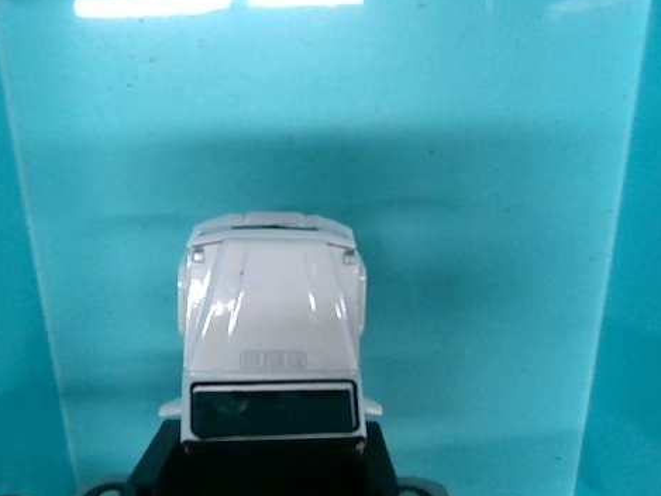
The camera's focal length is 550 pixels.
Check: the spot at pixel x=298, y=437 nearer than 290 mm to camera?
yes

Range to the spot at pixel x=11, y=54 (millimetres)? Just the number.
175

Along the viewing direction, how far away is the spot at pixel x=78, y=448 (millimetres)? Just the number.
220

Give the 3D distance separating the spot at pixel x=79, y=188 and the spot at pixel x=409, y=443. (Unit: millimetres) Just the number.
167

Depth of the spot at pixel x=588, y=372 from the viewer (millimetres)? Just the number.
229

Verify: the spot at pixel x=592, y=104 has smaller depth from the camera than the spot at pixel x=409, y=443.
yes

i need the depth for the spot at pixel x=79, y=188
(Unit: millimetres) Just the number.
190

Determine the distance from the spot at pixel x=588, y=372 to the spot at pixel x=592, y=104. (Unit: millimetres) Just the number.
109

